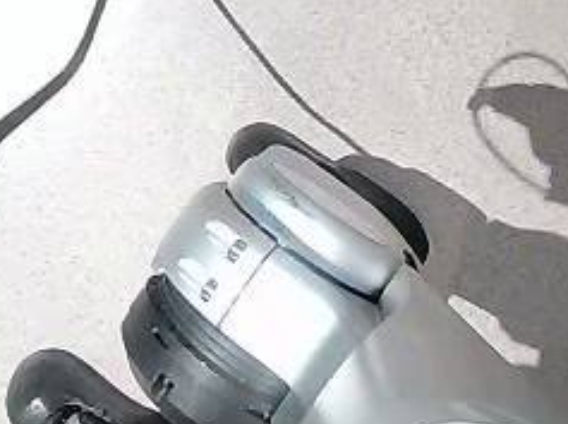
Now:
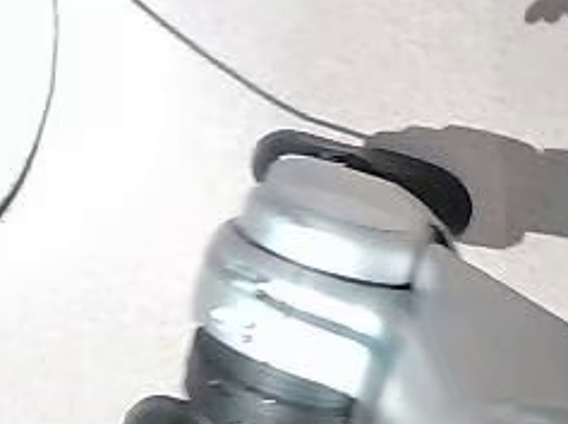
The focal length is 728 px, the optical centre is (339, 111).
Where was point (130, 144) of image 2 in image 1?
[116, 94]
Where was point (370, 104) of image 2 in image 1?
[358, 128]
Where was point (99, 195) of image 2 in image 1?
[69, 133]
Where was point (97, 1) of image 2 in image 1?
out of view
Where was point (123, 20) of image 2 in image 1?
out of view
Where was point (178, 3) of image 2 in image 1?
out of view
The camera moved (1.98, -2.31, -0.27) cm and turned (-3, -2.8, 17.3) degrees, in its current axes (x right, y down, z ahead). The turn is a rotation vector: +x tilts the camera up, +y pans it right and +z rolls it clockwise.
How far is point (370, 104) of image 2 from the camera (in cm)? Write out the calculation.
In image 1: (358, 128)
Lens distortion: small
Corrected for the turn = (358, 128) rotated by (3, 2.8, -17.3) degrees = (392, 79)
Shift in y = 79 - 104 = -25 px
Pixels from centre = 79 - 111 = -32 px
Depth = (focal length · move down - pixels from centre · move ahead) / shift = (728 · (-2.31) - (-32) · (-0.27)) / (-25) = (-1681.68 - 8.64) / (-25) = -1690.32 / (-25) = 67.6 cm
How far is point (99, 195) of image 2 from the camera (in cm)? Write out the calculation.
In image 1: (69, 133)
Lens distortion: small
Corrected for the turn = (69, 133) rotated by (3, 2.8, -17.3) degrees = (122, 168)
Shift in y = 168 - 195 = -27 px
Pixels from centre = 168 - 111 = 57 px
Depth = (focal length · move down - pixels from centre · move ahead) / shift = (728 · (-2.31) - 57 · (-0.27)) / (-27) = (-1681.68 - (-15.39)) / (-27) = -1666.29 / (-27) = 61.7 cm
